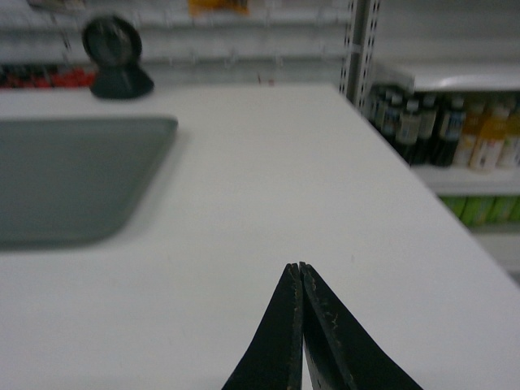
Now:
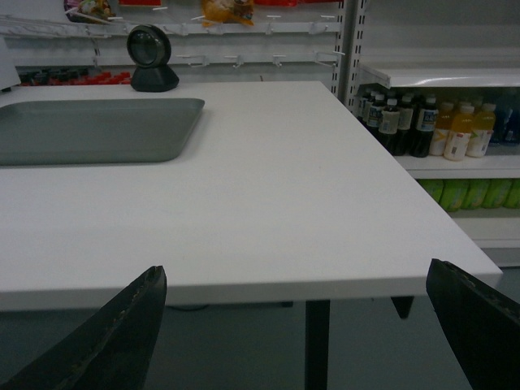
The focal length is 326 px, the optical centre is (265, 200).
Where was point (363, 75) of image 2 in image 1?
[377, 73]
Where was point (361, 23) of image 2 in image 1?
[375, 12]
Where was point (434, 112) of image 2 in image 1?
[461, 117]
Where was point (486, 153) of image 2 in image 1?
[518, 164]
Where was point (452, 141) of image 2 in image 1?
[480, 150]
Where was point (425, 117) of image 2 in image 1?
[450, 123]
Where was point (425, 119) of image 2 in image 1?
[450, 125]
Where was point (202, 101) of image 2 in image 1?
[175, 122]
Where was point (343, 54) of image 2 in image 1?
[353, 49]
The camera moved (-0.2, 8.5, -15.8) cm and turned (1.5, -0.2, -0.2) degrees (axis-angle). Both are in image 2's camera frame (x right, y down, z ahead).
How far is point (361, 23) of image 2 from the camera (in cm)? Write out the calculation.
Match in image 1: (375, 12)
Lens distortion: small
With the camera's turn undone = (375, 12) rotated by (-1.5, 0.2, 0.2) degrees = (375, 23)
Shift in x = 375 - 361 = 14 px
Pixels from centre = 375 - 265 = 110 px
Depth = (focal length * move right - pixels from centre * move ahead) / shift = (326 * (-0.2) - 110 * (-15.8)) / 14 = (-65.2 - (-1738)) / 14 = 1672.8 / 14 = 119.5 cm
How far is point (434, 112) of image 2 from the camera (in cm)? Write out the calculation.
Match in image 1: (461, 117)
Lens distortion: small
With the camera's turn undone = (461, 117) rotated by (-1.5, 0.2, 0.2) degrees = (462, 127)
Shift in x = 462 - 434 = 28 px
Pixels from centre = 462 - 265 = 197 px
Depth = (focal length * move right - pixels from centre * move ahead) / shift = (326 * (-0.2) - 197 * (-15.8)) / 28 = (-65.2 - (-3112.6)) / 28 = 3047.4 / 28 = 108.8 cm
